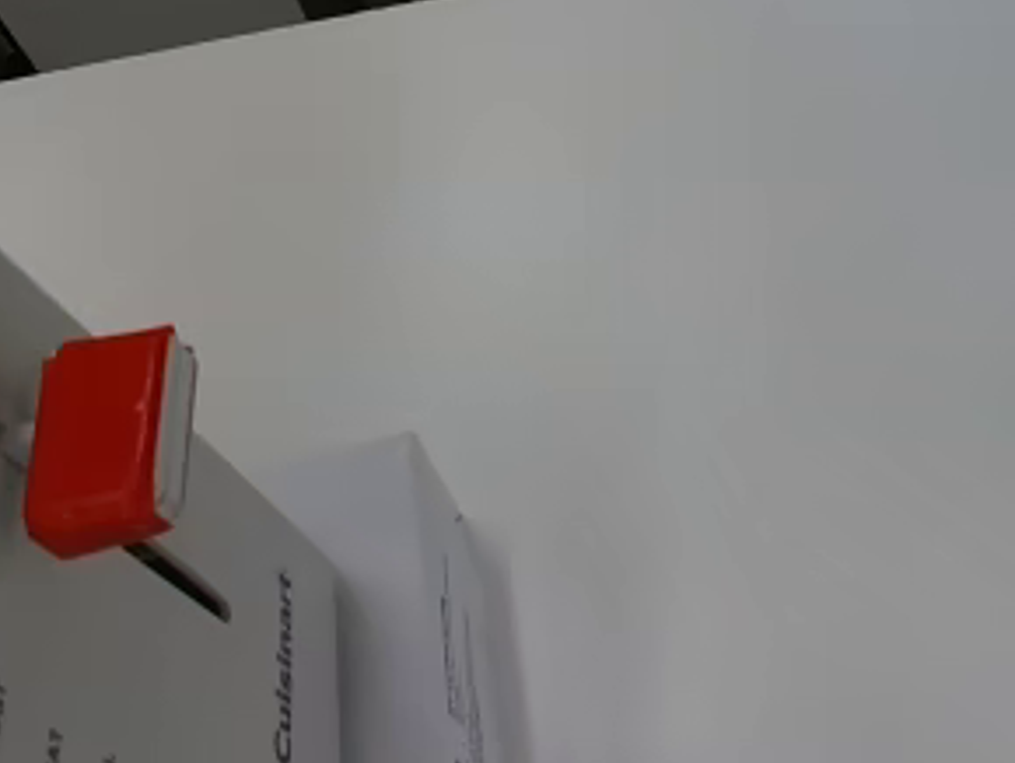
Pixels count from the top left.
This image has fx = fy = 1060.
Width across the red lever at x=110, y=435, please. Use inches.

0.8in

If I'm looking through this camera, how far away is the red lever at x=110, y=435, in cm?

15.4cm

